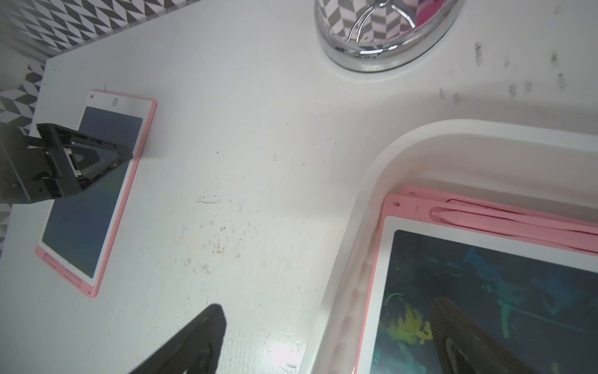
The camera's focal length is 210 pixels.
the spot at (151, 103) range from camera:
32.0 cm
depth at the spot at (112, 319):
27.3 cm
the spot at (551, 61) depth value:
16.5 cm
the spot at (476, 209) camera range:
14.6 cm
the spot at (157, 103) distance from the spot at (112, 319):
28.7 cm
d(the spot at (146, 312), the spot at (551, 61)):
46.4 cm
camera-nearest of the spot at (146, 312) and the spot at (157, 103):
The spot at (146, 312)
